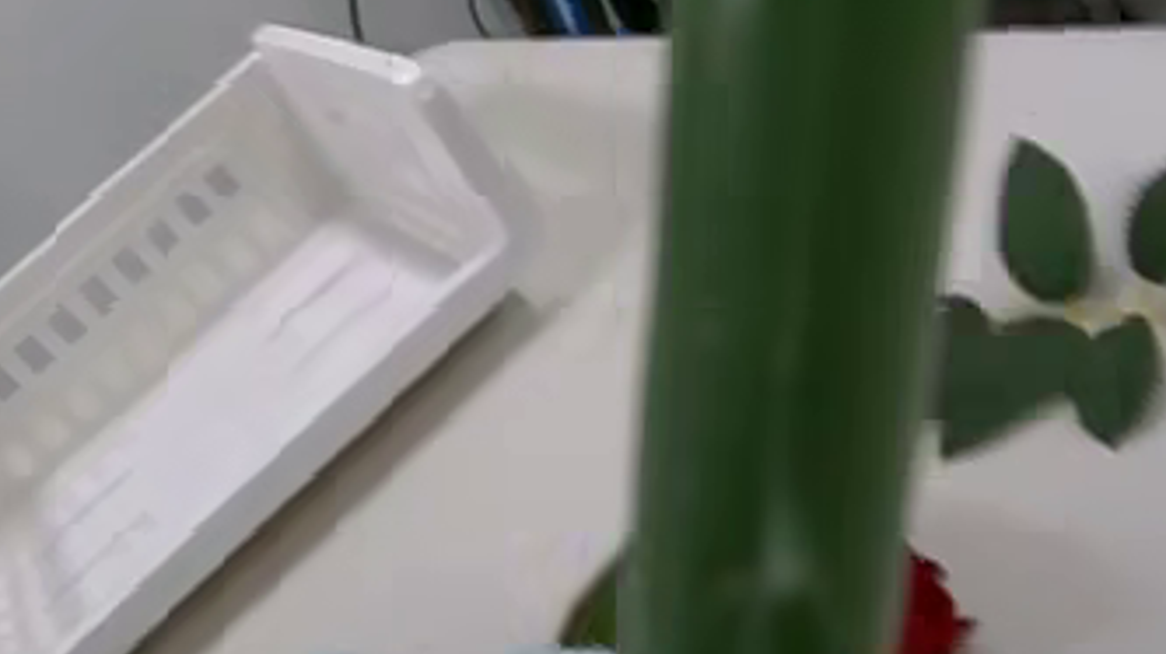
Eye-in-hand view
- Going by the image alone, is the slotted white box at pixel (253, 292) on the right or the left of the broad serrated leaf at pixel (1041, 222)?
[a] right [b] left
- b
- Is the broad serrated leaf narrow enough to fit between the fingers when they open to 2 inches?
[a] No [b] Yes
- b
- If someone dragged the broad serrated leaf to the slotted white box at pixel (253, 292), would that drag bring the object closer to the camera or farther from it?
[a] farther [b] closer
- a
